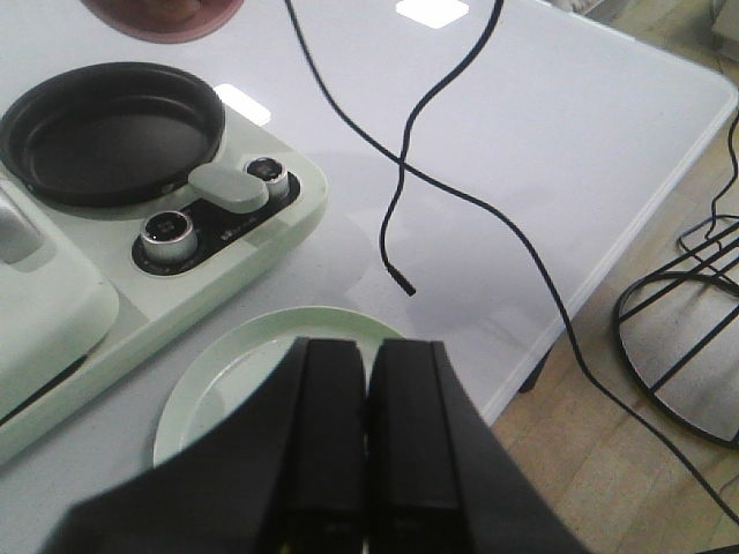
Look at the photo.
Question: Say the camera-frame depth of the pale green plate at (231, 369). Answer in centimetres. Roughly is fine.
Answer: It's roughly 39 cm from the lens.

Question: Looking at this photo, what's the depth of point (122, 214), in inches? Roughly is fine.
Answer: Somewhere near 16 in.

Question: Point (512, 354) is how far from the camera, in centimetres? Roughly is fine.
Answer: It's about 43 cm away.

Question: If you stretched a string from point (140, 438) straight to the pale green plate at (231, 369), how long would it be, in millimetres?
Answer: Approximately 69 mm.

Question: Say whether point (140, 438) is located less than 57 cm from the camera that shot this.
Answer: yes

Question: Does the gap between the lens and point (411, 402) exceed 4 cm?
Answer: yes

